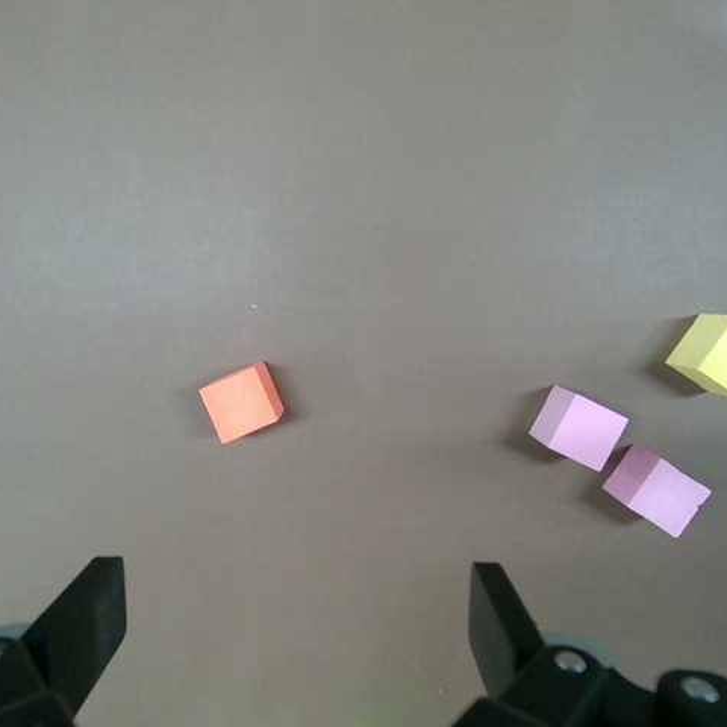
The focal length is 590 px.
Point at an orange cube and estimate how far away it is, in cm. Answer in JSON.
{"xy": [240, 403], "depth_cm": 59.2}
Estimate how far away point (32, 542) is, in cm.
67.6
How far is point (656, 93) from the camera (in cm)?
60.3
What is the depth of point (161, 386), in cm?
65.1
